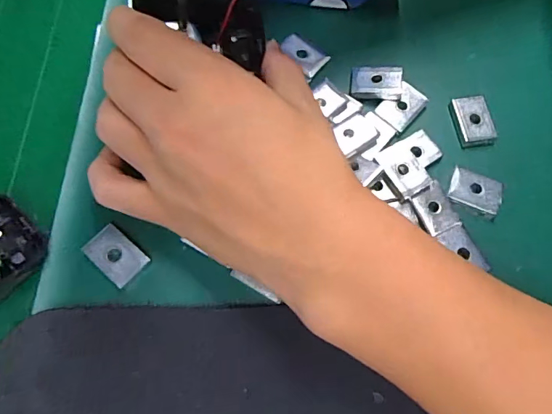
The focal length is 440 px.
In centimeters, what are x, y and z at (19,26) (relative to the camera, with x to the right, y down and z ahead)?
(-16.0, -11.3, 27.7)

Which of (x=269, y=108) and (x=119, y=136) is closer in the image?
(x=269, y=108)

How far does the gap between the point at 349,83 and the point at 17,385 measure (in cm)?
22.1

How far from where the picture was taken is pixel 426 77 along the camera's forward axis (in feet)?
0.846

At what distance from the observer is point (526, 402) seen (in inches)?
5.77

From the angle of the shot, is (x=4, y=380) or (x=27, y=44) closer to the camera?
(x=4, y=380)

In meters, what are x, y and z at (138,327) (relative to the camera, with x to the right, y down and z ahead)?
(-0.063, 0.056, 0.204)

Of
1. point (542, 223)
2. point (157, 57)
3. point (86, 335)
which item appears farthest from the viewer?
point (542, 223)

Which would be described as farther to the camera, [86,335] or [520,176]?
[520,176]

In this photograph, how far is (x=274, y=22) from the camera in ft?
0.879

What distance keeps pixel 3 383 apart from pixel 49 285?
0.044 meters

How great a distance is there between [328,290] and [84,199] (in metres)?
0.143

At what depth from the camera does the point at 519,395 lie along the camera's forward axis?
0.484ft

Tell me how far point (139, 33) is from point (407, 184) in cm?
14.5

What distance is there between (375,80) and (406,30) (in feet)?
0.158

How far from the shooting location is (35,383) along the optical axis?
0.626 ft

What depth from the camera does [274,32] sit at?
26.4 cm

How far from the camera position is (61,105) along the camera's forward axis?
272mm

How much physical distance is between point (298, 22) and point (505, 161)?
0.145 meters

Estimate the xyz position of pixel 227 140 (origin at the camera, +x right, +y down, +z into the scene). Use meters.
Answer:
(-0.018, -0.025, 0.166)

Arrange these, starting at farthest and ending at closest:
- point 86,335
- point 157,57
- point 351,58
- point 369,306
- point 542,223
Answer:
point 351,58 → point 542,223 → point 86,335 → point 157,57 → point 369,306

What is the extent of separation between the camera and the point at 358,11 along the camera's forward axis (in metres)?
0.275

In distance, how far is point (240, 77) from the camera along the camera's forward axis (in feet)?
0.571
